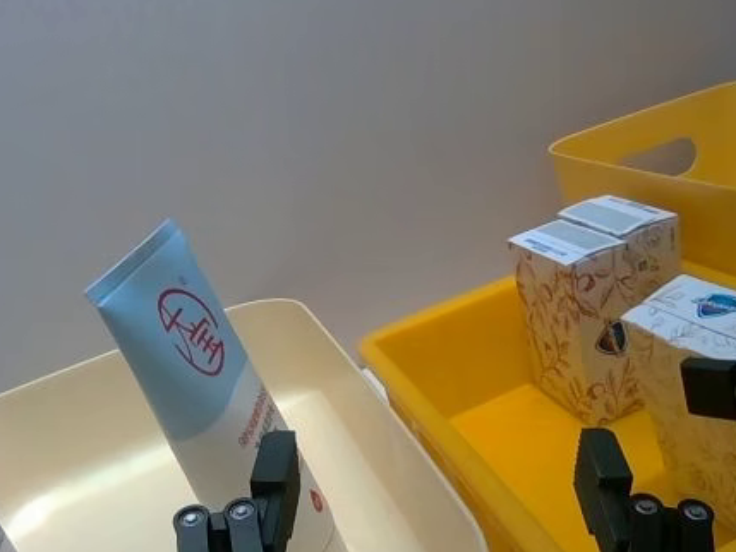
**Question:** Give the 3D distance separating point (666,314) and the red-logo tube at (203,383). In m, please. A rough figure will do.
**Answer:** Approx. 0.18 m.

**Question:** I need to know which is nearer the camera, the red-logo tube at (203,383) or point (702,547).
**Answer:** Point (702,547).

**Question:** Range to point (383,203)? In m, please. A rough figure will do.
**Answer:** Approx. 0.49 m.

**Question:** please estimate depth for point (666,314)
In m, please. A rough figure will do.
**Answer:** Approx. 0.25 m.

**Question:** how far away is point (42,323) from the camera in this shot
In m, please. A rough figure will do.
**Answer:** Approx. 0.44 m.

**Question:** From the camera's point of view, which is nearer: point (659,79) or point (294,40)?
**Answer:** Point (294,40).

